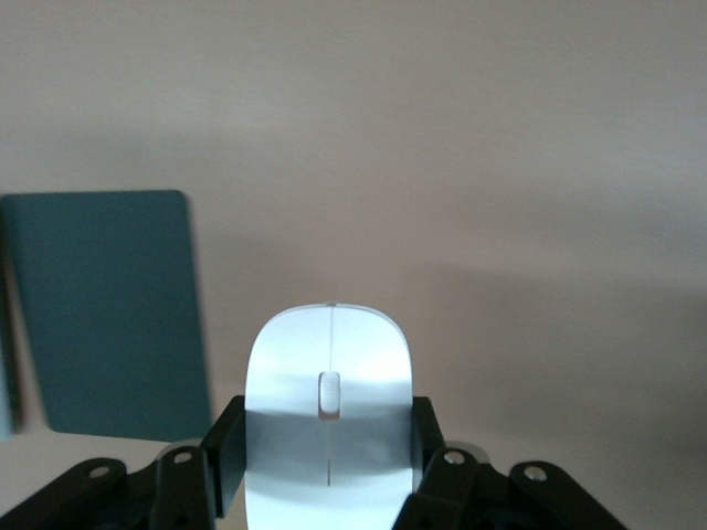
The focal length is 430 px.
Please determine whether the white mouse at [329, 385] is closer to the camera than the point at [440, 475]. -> no
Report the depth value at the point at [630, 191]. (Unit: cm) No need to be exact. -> I'd say 26 centimetres.
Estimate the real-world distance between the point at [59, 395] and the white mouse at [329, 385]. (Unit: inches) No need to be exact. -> ~13 inches
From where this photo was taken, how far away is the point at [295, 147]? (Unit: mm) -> Somewhere near 285 millimetres.
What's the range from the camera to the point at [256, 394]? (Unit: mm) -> 144 millimetres.
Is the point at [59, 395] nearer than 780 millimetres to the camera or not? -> yes
